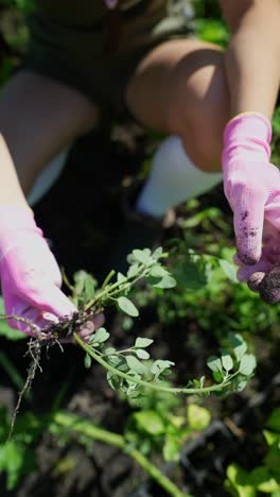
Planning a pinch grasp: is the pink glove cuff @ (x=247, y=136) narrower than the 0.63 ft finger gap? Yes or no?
Yes.
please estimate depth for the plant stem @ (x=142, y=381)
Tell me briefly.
Depth: 3.9 ft.
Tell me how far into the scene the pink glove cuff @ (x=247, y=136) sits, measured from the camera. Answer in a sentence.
It's about 4.5 ft away.
